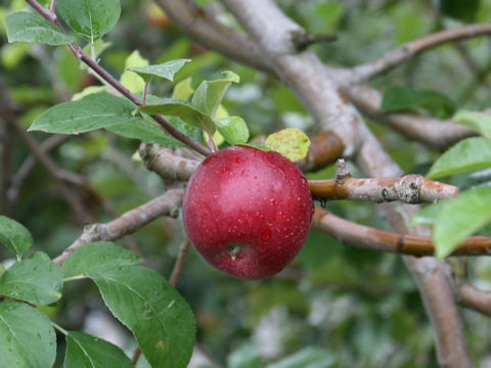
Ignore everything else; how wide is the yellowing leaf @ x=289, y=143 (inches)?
0.7
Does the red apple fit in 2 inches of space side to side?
No
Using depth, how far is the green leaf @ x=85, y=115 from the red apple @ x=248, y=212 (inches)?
4.2
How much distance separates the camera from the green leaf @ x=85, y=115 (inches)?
19.9
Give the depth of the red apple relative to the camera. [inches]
19.8
